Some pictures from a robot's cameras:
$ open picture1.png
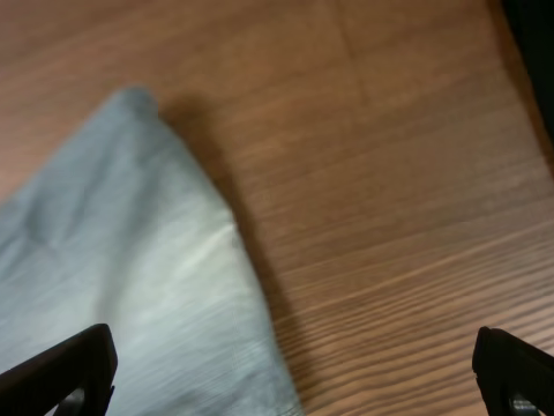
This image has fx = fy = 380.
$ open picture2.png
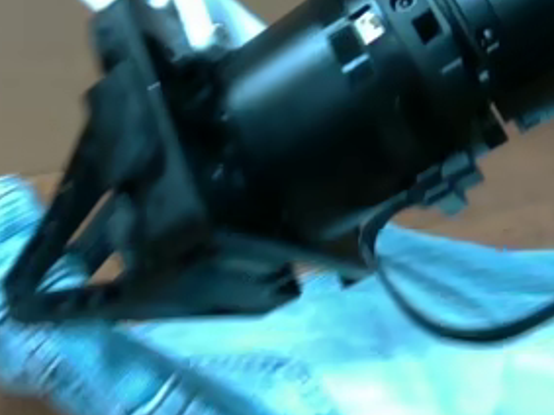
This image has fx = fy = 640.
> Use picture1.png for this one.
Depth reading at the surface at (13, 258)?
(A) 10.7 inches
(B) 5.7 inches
(A)
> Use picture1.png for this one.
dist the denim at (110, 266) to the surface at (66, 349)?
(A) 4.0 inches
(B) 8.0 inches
(B)
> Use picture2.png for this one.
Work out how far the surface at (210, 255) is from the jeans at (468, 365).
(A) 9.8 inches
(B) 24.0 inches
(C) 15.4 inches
(A)
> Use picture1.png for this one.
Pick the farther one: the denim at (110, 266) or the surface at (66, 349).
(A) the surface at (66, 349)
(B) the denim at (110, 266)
(B)
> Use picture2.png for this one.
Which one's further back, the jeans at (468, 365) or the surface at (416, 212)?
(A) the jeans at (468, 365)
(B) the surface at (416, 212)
(B)
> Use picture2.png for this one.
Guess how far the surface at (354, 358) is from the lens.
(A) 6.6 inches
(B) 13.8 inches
(B)
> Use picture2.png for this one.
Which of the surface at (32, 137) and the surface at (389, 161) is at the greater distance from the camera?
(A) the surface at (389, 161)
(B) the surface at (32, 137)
(B)
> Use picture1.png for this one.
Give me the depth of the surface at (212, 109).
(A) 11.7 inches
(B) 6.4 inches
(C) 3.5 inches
(A)
